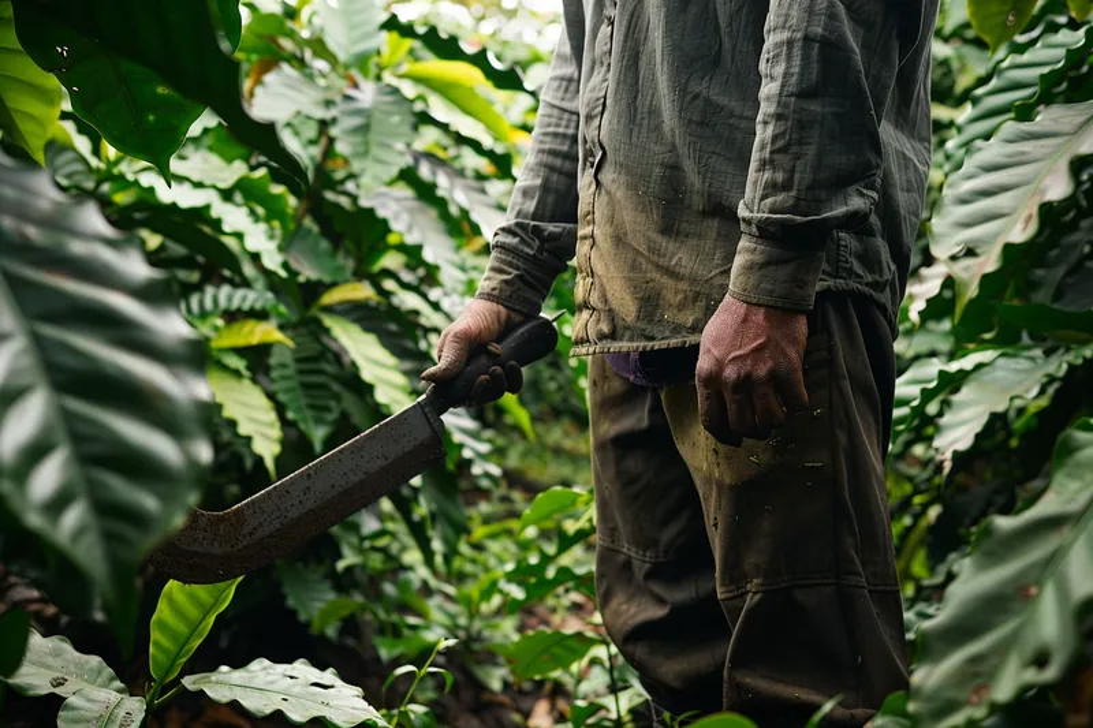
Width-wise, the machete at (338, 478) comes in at 0.07 meters.
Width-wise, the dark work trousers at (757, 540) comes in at 0.33 meters.
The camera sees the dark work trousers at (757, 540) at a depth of 1.67 meters.
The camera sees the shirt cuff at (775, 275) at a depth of 1.58 meters.
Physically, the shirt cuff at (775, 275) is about 0.09 meters in length.
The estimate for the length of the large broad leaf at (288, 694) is 0.23 meters.
